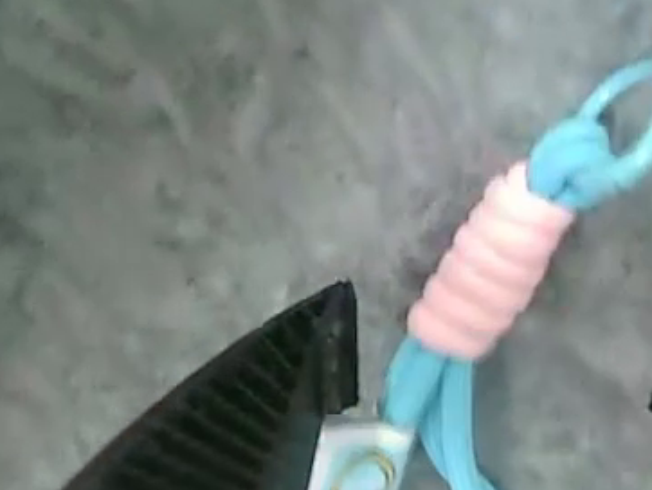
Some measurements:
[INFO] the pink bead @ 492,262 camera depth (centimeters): 13
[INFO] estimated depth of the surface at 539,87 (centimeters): 13
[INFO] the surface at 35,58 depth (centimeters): 14
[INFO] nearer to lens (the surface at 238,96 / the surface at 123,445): surface at 123,445
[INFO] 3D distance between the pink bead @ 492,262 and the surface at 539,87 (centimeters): 3
